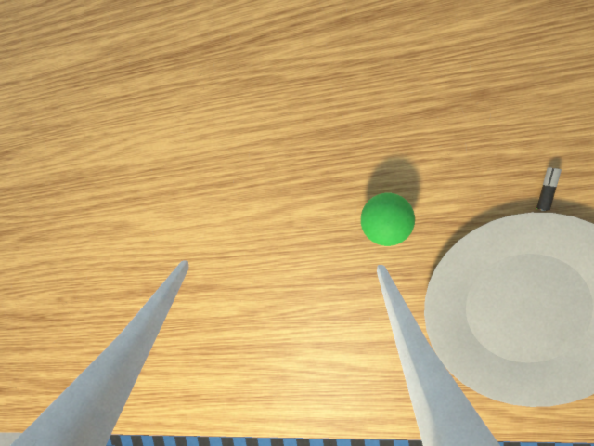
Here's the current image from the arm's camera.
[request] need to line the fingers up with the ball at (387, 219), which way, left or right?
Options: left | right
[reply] right
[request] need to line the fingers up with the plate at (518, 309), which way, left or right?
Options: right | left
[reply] right
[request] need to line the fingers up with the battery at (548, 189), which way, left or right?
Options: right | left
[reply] right
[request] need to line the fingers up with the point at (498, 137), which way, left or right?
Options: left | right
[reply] right
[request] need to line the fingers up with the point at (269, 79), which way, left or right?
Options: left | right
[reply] left
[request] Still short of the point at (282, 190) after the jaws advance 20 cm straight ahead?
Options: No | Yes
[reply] Yes
